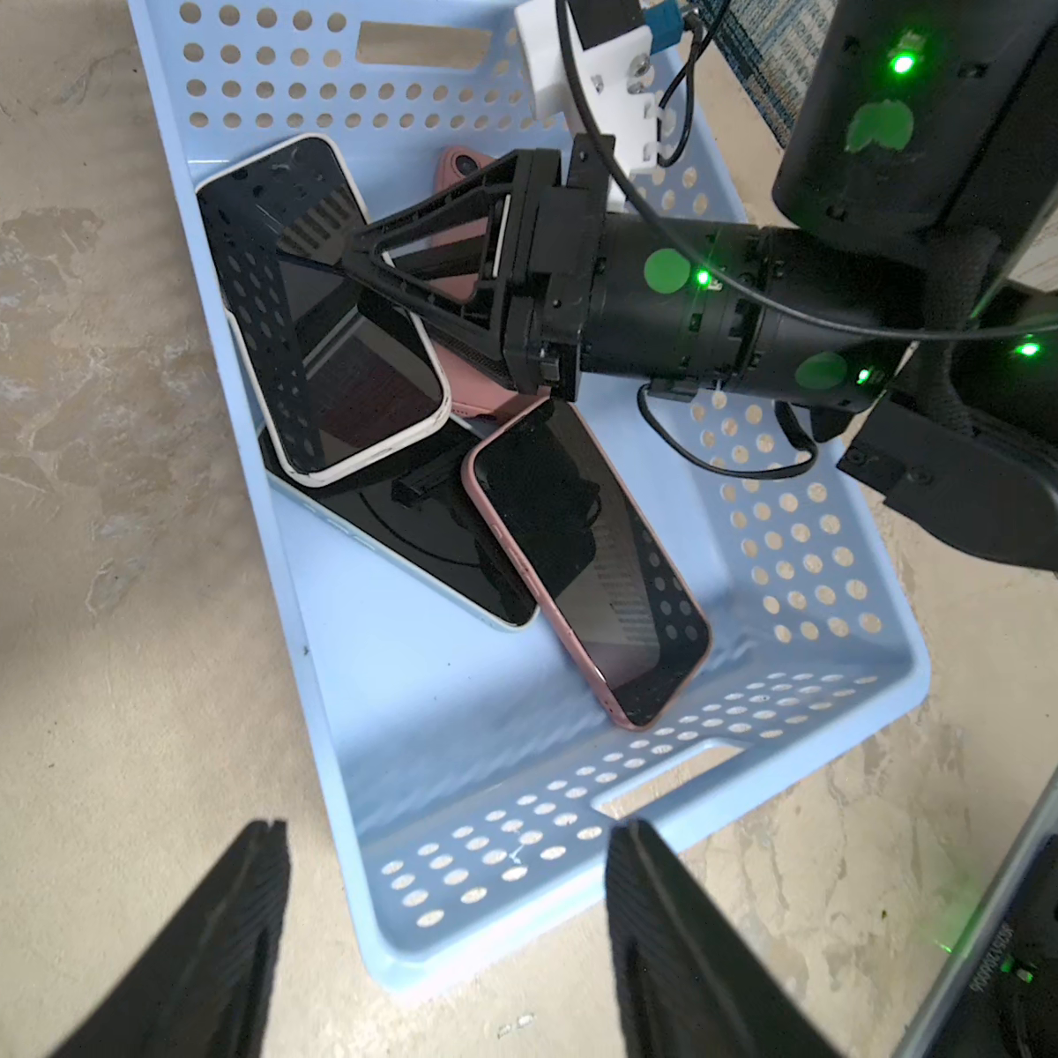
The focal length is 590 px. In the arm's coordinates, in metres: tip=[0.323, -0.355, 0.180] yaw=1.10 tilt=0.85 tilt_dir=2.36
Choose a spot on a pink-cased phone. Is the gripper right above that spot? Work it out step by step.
Pink-cased phone: at (472, 482)
Where the gripper would land: (328, 779)
Offset right in the picture ≈ 0.054 m
Offset up in the picture ≈ 0.117 m
Picture right, in the arm's axes = (cos(yaw), sin(yaw)) = (cos(1.10), sin(1.10)) = (0.454, 0.891)
Picture up, in the arm's axes = (-sin(yaw), cos(yaw)) = (-0.891, 0.454)
Move = offset right · picture right + offset up · picture up = 0.054 · (0.454, 0.891) + 0.117 · (-0.891, 0.454) = (-0.080, 0.101) m
Goal = tip + move = (0.323, -0.355) + (-0.080, 0.101) = (0.243, -0.254) m
Distance to move = √((-0.080)² + 0.101²) = 0.129 m
Lined up (within 0.02 m)? 0.129 ≥ 0.02, so no
